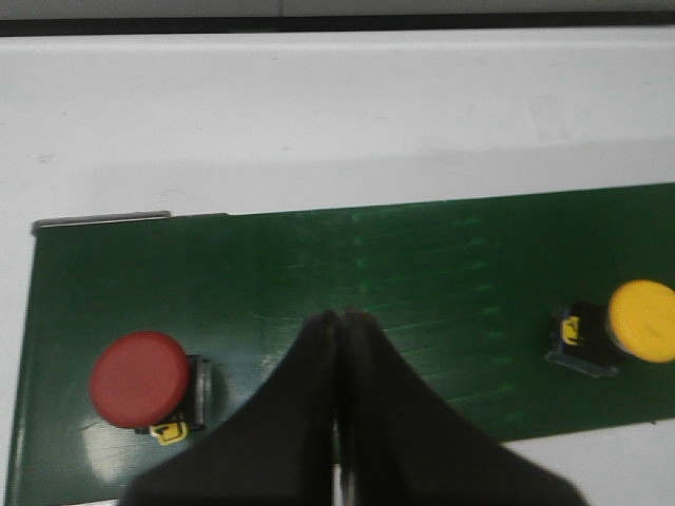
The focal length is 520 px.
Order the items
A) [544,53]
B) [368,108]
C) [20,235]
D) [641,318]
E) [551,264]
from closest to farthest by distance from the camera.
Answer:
1. [641,318]
2. [551,264]
3. [20,235]
4. [368,108]
5. [544,53]

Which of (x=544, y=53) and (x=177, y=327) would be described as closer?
(x=177, y=327)

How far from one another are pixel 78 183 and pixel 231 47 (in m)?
0.172

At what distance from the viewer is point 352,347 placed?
99 millimetres

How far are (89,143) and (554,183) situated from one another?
1.215ft

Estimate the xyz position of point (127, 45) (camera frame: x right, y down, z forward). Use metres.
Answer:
(-0.180, -0.156, 0.443)

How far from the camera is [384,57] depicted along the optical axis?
1.517 feet

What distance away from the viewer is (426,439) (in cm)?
6.9

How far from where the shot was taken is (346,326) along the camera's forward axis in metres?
0.112

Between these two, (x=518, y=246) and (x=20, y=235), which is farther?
(x=20, y=235)

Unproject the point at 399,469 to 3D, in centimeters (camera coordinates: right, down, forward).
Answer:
(0.7, 2.9, 6.2)

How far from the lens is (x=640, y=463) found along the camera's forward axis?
1.149 feet

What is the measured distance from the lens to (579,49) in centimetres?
48.4

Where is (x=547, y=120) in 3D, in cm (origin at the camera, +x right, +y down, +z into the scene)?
(18.1, -9.4, 44.9)

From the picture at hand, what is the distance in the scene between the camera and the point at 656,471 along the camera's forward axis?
0.349m

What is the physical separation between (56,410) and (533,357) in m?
0.259

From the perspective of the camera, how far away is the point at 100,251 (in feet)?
0.988

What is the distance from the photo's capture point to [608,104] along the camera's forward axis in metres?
0.461

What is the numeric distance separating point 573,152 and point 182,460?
44.2 cm

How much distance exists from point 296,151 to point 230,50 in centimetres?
11.6

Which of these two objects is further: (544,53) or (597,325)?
(544,53)

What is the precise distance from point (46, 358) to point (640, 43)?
1.801 feet

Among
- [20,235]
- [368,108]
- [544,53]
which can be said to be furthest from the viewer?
[544,53]
